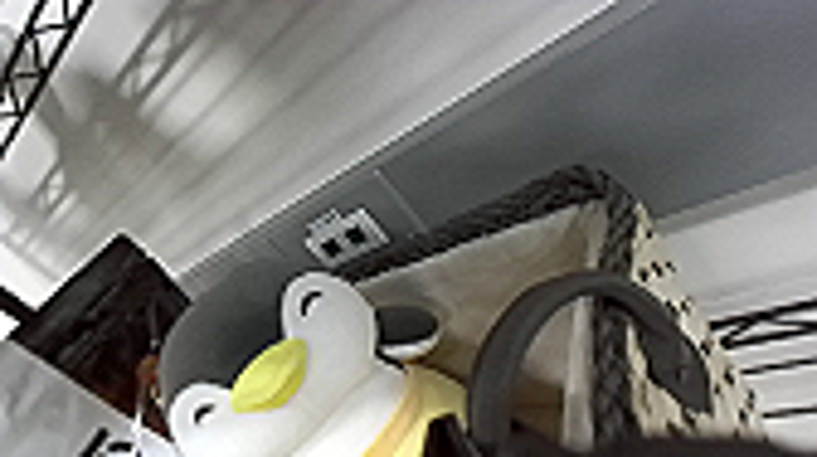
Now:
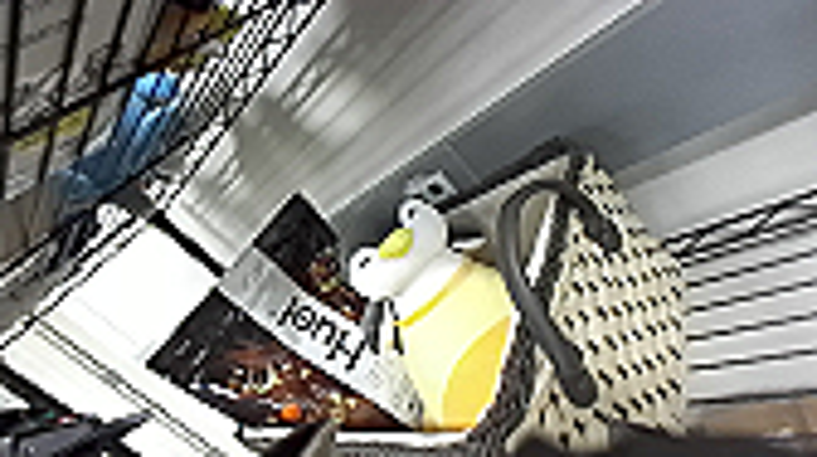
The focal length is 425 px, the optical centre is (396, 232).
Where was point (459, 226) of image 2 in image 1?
[395, 306]
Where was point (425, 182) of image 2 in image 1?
[340, 224]
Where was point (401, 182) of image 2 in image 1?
[304, 221]
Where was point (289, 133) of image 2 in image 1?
[136, 135]
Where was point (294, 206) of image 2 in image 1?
[108, 259]
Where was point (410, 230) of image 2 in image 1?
[301, 343]
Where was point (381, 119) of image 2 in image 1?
[275, 121]
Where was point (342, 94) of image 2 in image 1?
[213, 81]
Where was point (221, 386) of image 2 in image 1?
out of view
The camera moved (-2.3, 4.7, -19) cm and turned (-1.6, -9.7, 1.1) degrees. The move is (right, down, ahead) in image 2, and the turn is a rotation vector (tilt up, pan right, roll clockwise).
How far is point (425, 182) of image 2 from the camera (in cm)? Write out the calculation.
Same point in image 1: (340, 224)
Lens distortion: small
With the camera's turn undone = (340, 224) rotated by (1.6, 9.7, -1.1) degrees = (412, 213)
Parallax in y = 213 - 182 = 31 px
Pixels from centre = 213 - 232 = -19 px
Depth = (focal length × move down - pixels from centre × move ahead) / parallax = (425 × 4.7 - (-19) × (-19)) / 31 = (1997.5 - 361) / 31 = 1636.5 / 31 = 52.8 cm
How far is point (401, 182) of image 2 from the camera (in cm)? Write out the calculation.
Same point in image 1: (304, 221)
Lens distortion: small
With the camera's turn undone = (304, 221) rotated by (1.6, 9.7, -1.1) degrees = (377, 211)
Parallax in y = 211 - 182 = 29 px
Pixels from centre = 211 - 232 = -21 px
Depth = (focal length × move down - pixels from centre × move ahead) / parallax = (425 × 4.7 - (-21) × (-19)) / 29 = (1997.5 - 399) / 29 = 1598.5 / 29 = 55.1 cm
